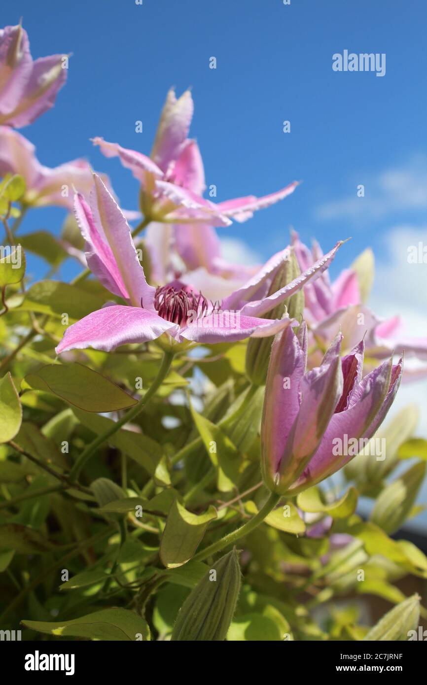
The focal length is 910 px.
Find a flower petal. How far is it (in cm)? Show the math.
Location: (280, 398)
Opposite edges: (268, 482), (291, 327)
Span in pixels = sqrt((291 - 268)**2 + (482 - 327)**2) = 157 px
True span ~ 6.2 cm
Distance from the camera = focal length * true span / span in pixels = 910 * 6.2 / 157 = 35.9 cm
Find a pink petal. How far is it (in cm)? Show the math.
Location: (312, 414)
Opposite edges: (282, 489), (340, 335)
Span in pixels = sqrt((340 - 282)**2 + (489 - 335)**2) = 165 px
True span ~ 6.4 cm
Distance from the camera = focal length * true span / span in pixels = 910 * 6.4 / 165 = 35.3 cm
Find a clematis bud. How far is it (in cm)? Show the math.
Location: (319, 411)
Opposite edges: (272, 490), (361, 341)
Span in pixels = sqrt((361 - 272)**2 + (490 - 341)**2) = 174 px
True span ~ 6.8 cm
Distance from the camera = focal length * true span / span in pixels = 910 * 6.8 / 174 = 35.6 cm
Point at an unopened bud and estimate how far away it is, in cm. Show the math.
Location: (279, 312)
Opposite edges: (251, 381), (293, 250)
Span in pixels = sqrt((293 - 251)**2 + (381 - 250)**2) = 138 px
True span ~ 6.6 cm
Distance from the camera = focal length * true span / span in pixels = 910 * 6.6 / 138 = 43.5 cm
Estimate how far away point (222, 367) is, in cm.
56.7
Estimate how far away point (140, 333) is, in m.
0.36
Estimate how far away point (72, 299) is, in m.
0.46
